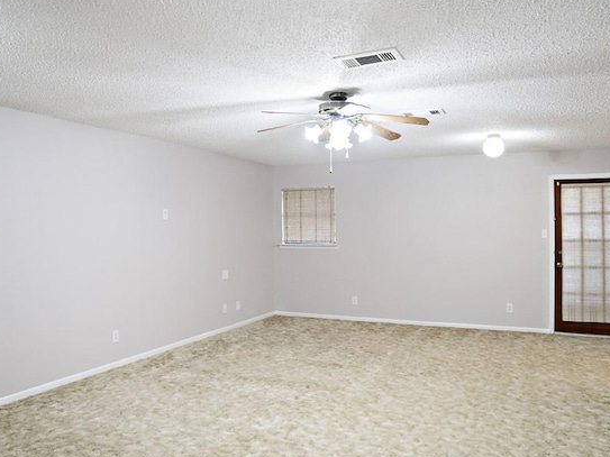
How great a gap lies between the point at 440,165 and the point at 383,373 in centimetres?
337

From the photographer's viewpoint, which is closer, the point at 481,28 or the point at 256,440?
the point at 481,28

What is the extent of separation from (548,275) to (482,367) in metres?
2.25

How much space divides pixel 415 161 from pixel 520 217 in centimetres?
157

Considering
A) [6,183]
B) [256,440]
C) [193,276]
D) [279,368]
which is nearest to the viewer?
[256,440]

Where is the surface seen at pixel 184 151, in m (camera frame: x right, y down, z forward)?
(-1.42, -0.92, 5.84)

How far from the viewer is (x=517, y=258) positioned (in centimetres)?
659

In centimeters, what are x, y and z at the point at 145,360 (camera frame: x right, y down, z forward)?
(-164, 136, 508)

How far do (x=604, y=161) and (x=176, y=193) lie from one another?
17.1 feet

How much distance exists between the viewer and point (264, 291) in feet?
24.8

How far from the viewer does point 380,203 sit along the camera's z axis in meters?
7.25

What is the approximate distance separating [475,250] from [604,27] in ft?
15.1

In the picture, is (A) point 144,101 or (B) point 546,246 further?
(B) point 546,246

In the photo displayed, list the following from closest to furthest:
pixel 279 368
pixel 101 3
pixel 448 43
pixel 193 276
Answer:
pixel 101 3 → pixel 448 43 → pixel 279 368 → pixel 193 276

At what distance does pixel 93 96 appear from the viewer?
3582 mm

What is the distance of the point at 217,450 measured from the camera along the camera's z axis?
10.0ft

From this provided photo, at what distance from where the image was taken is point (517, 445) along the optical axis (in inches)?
125

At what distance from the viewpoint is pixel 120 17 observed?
226 centimetres

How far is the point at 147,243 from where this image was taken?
208 inches

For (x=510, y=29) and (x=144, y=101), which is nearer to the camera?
(x=510, y=29)

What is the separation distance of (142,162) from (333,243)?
3294 mm

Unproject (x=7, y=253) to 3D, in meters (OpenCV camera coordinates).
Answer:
(-2.36, 0.20, 3.87)

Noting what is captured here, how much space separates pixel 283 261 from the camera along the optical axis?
307 inches
